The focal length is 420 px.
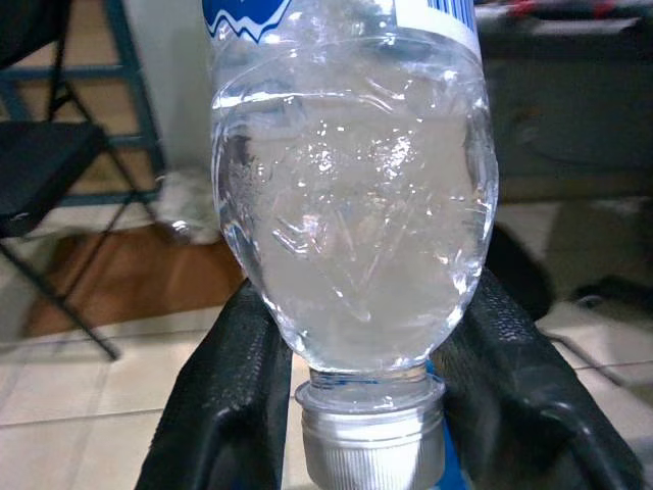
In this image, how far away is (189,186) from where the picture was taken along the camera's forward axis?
1.132 meters

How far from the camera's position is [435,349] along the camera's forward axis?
7.2cm

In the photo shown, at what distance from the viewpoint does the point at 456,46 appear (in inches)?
2.63

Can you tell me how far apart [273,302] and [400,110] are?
38mm

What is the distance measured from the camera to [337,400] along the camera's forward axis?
69mm

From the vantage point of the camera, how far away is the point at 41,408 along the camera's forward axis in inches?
33.23

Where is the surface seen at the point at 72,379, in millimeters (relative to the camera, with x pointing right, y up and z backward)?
(-546, -284, -884)

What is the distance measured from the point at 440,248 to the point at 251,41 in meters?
0.046

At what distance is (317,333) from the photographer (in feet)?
0.229

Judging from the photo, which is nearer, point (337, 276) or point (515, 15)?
point (337, 276)

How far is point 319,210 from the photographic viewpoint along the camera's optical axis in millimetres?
70

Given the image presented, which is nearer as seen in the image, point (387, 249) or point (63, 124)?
point (387, 249)

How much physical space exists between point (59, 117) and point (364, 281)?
1152mm

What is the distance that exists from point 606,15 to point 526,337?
68.8 centimetres

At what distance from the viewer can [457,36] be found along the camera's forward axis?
6.7 centimetres

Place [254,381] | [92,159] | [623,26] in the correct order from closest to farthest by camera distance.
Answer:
1. [254,381]
2. [623,26]
3. [92,159]

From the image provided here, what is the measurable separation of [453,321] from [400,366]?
0.012 metres

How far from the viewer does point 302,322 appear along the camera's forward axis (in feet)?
0.228

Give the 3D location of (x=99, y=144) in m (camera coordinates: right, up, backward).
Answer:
(-0.505, 0.222, -0.913)

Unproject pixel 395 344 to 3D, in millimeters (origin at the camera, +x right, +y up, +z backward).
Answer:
(11, -16, -70)

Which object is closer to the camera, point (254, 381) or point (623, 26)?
point (254, 381)

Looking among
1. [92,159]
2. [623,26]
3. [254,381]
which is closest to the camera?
[254,381]
